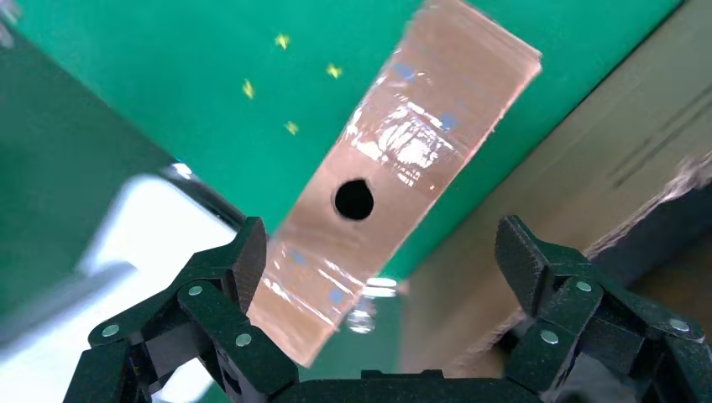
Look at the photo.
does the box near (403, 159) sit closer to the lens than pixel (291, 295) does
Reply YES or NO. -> YES
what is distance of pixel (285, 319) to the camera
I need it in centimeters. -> It's 19.4 centimeters away.
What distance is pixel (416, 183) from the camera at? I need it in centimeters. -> Somewhere near 16.1 centimeters.
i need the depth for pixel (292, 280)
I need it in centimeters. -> Estimated at 18.6 centimeters.
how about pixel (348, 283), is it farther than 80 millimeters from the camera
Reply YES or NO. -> YES
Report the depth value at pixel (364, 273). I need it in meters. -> I'd say 0.178 meters.
